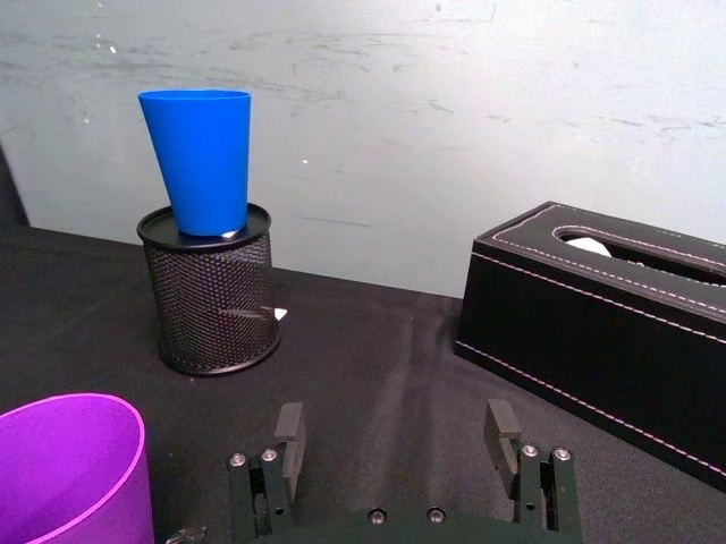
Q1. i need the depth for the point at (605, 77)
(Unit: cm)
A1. 52.6cm

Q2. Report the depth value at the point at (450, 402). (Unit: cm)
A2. 29.3cm

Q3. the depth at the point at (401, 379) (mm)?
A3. 311mm

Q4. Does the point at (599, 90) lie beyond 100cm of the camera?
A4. nope

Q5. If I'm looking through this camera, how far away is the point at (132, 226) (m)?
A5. 0.847m

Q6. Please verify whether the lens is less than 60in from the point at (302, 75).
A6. yep

